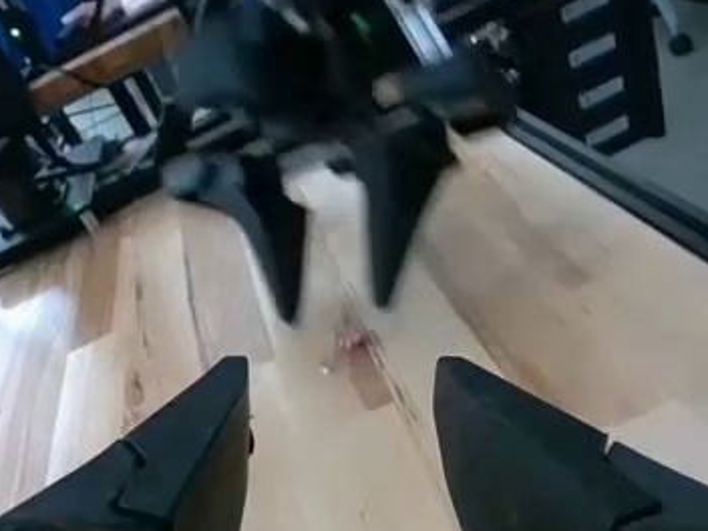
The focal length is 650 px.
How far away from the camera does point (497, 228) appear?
1.166 feet

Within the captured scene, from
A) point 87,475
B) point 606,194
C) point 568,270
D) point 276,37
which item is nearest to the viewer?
point 87,475

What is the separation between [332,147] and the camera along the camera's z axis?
0.312 metres

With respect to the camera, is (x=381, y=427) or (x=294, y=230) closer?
(x=381, y=427)

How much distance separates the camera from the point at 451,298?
323mm

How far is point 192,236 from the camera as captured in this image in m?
0.491

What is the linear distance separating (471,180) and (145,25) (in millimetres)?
1296

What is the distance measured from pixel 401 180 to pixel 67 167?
413 mm

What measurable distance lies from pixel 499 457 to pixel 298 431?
0.708ft

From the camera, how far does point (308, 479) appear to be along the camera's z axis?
0.871 ft

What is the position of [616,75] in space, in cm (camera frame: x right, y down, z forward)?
(24.8, -18.2, 64.8)

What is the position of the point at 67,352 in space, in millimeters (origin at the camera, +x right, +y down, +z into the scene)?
(-193, 58, 419)

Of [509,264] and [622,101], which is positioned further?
[622,101]

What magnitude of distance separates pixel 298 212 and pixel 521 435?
249 mm

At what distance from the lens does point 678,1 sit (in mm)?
2507

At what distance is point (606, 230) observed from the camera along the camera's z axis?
32.2 centimetres

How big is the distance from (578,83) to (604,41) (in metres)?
0.042

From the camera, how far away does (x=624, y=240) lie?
31.2cm

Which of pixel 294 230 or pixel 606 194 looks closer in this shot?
pixel 294 230

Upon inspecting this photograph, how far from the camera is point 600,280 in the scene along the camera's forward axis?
0.976ft

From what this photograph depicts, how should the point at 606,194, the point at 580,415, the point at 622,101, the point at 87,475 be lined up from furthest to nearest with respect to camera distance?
the point at 622,101, the point at 606,194, the point at 580,415, the point at 87,475

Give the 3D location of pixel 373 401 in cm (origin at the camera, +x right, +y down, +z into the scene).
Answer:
(0.8, 6.0, 28.8)

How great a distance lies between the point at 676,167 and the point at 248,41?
168.7 cm
